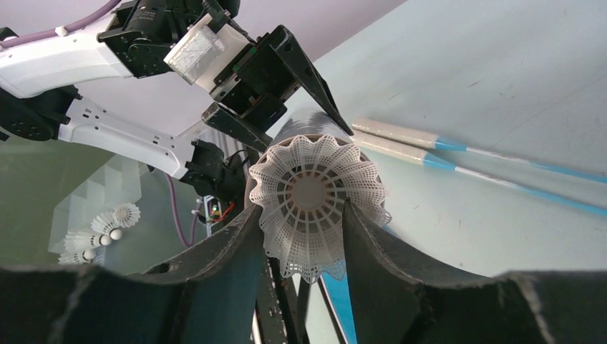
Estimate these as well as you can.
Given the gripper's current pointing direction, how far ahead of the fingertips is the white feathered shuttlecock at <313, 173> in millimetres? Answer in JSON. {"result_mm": 10}
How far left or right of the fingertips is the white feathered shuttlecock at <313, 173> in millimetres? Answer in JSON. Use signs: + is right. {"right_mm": 5}
